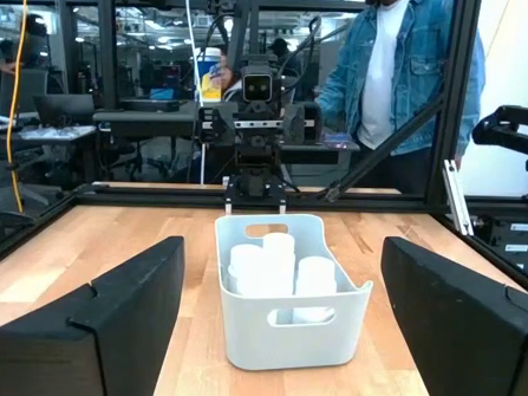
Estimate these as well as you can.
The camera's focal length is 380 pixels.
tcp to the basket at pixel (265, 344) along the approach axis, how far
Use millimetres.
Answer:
174
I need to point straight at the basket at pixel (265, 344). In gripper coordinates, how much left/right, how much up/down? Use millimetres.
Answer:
5 right / 192 down
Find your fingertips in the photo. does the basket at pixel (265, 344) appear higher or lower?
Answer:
lower
